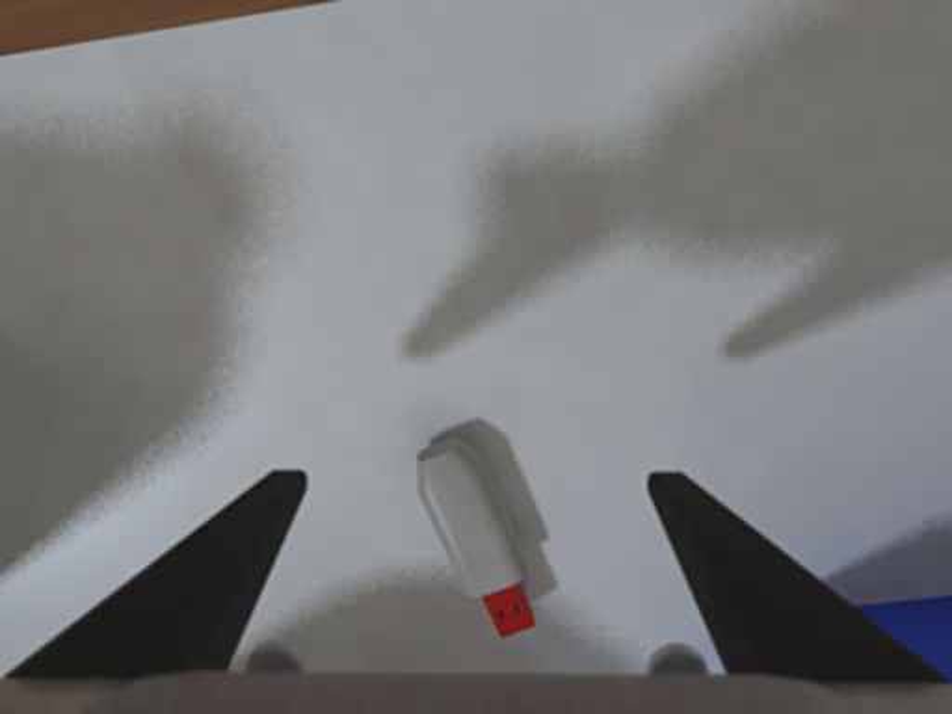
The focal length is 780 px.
The surface at (x=698, y=190), left of the hand or right of it?
Answer:
Should be right.
How far must I translate sideways so my jaws align with the surface at (x=21, y=90)? A rough figure will do.
Answer:
That's 83 millimetres to the left.
From fingertips to the plug at pixel (x=475, y=532), what's the distance? A rough figure will do.
Answer:
Close to 30 millimetres.
How far away does the surface at (x=698, y=190) sit from the point where this was shot? A rough figure will do.
Answer:
About 149 millimetres from the camera.
Would you say the surface at (x=346, y=259) is left or right of the gripper?
Answer:
Left for the surface at (x=346, y=259).
From the fingertips, how far forward (along the gripper axis) is the surface at (x=21, y=90)? A rough figure will do.
Answer:
Something like 29 millimetres.
Find the depth of the surface at (x=346, y=259). A rough figure will do.
Answer:
152 millimetres from the camera.
